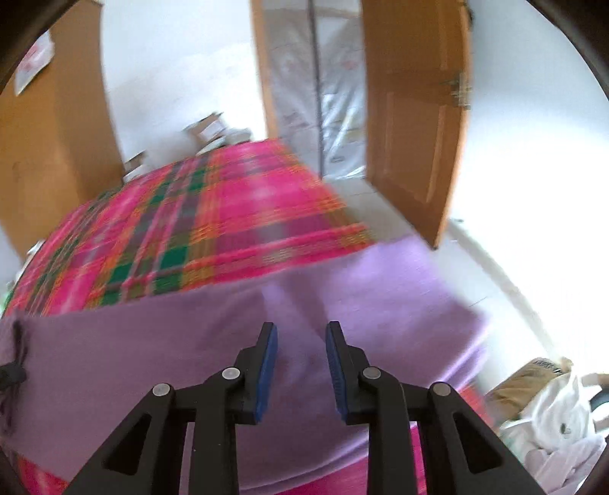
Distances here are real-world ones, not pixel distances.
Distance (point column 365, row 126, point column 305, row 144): 53 cm.
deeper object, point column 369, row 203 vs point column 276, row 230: Point column 369, row 203.
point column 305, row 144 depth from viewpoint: 169 cm.
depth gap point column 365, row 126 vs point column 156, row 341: 149 cm.
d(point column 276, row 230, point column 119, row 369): 19 cm.
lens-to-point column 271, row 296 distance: 15 cm.
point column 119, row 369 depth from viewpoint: 11 cm.
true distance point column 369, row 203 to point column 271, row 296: 165 cm.
